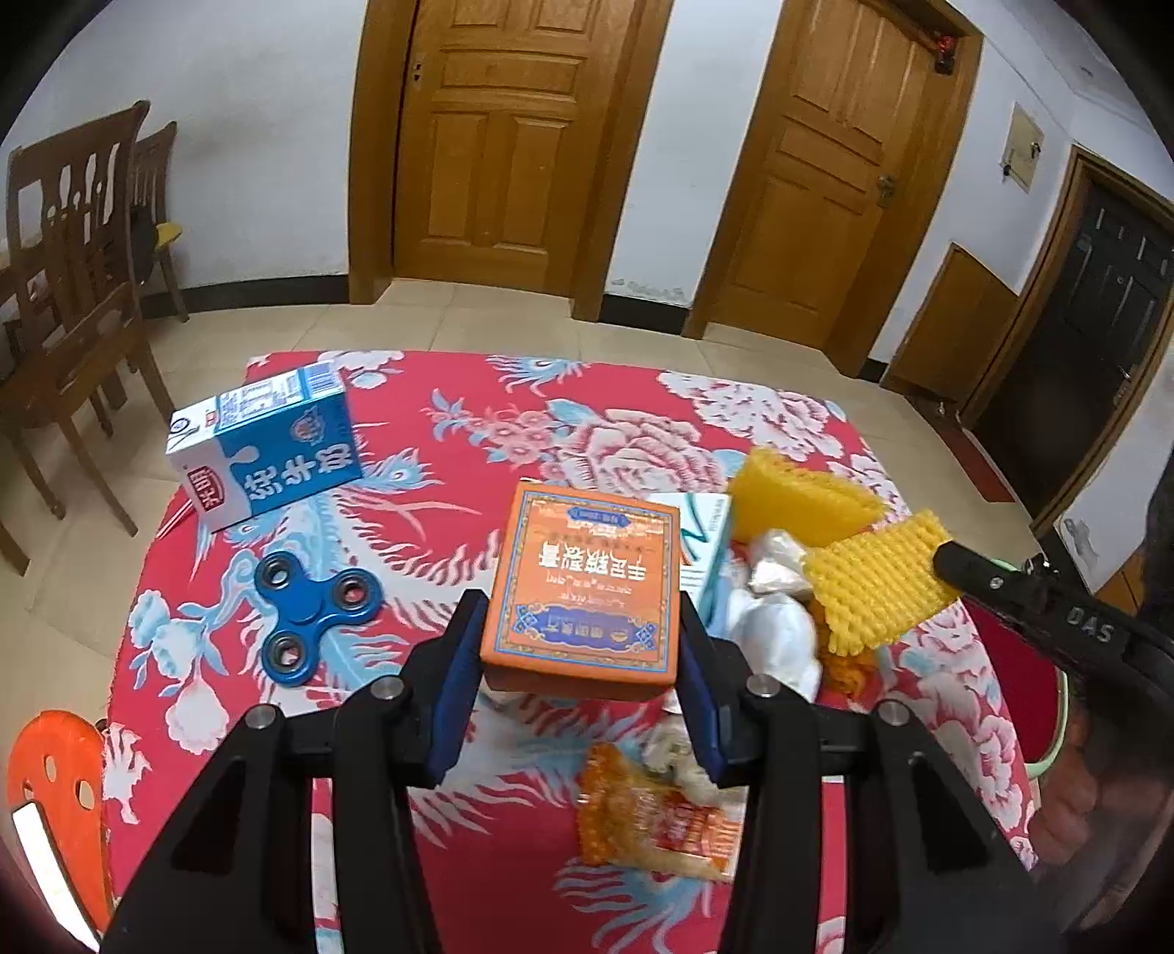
Q: is the orange box thinner than 82 mm across
A) No
B) Yes
A: B
Q: I'd like to know the distance between the blue spinner located at (x=312, y=609) and the red flowered cloth located at (x=469, y=410).
A) 95 mm
B) 179 mm
A: B
Q: Next, the distance between the orange box located at (x=587, y=587) and the blue milk carton located at (x=271, y=448).
A) 19 mm
B) 195 mm
C) 41 mm
D) 90 mm
A: B
